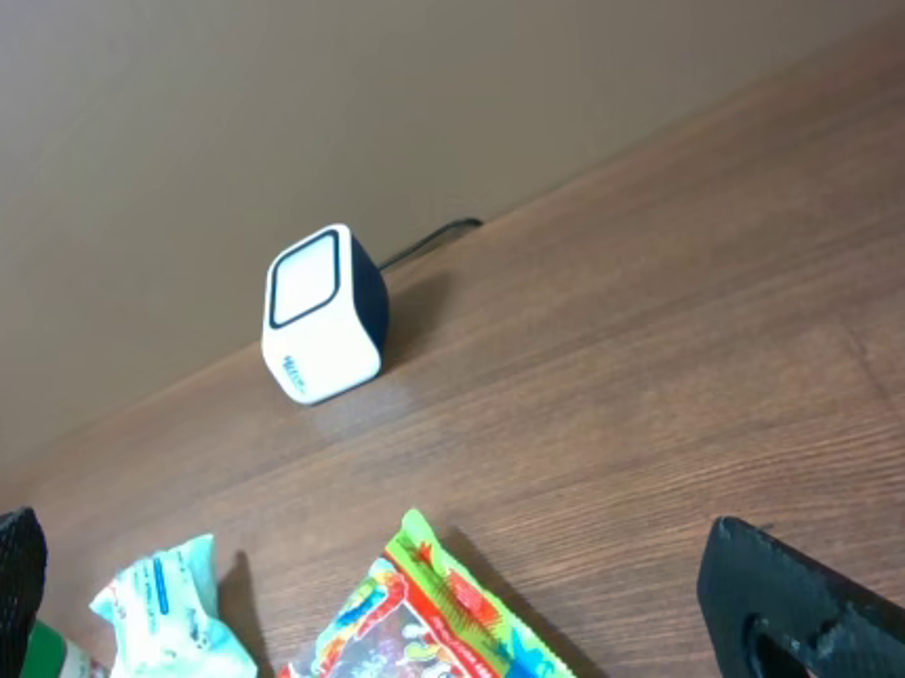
Camera frame vertical offset sign from the tool axis for the candy bag near x=424, y=626:
Down.
the candy bag near x=424, y=626 left-right relation to gripper:
Right.
the candy bag near x=424, y=626 along-axis offset from the jaw tips:
0.124m.
